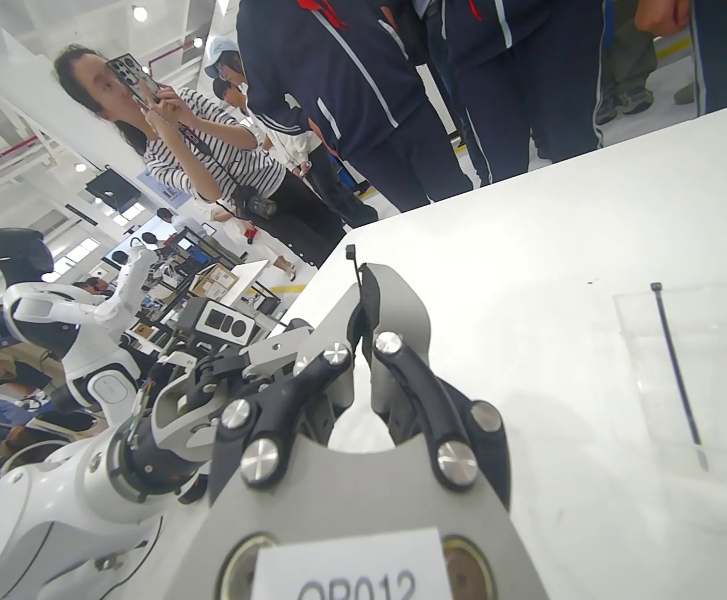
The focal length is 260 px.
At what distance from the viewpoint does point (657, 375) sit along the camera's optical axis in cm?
16.4

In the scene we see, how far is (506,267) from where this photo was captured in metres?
0.297

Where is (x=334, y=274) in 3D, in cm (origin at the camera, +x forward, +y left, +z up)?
(58.5, 11.0, 1.6)

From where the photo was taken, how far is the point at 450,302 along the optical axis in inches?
12.44

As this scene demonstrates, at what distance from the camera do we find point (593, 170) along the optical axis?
1.019ft

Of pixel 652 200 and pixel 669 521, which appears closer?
pixel 669 521

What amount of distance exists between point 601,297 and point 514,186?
234 mm

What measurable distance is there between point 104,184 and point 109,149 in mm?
412

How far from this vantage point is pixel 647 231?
0.738 ft

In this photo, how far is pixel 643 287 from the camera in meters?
0.201

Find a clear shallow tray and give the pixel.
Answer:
[630, 319]

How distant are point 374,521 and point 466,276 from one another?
11.96 inches

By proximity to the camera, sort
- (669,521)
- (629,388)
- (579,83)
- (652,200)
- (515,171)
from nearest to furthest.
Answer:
(669,521)
(629,388)
(652,200)
(579,83)
(515,171)

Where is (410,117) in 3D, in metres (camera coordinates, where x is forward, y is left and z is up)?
(0.765, -0.087, 0.496)

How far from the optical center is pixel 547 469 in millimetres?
168

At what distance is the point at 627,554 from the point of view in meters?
0.128

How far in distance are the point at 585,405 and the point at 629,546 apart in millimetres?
71

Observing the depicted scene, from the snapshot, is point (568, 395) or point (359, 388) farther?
point (359, 388)
